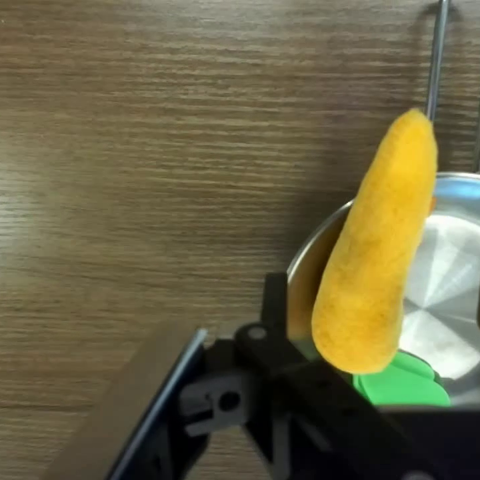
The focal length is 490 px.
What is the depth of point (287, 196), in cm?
22.1
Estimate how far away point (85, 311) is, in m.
0.247
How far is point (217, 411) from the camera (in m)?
0.115
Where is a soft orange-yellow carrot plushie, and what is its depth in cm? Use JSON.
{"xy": [357, 317], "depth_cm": 17.9}
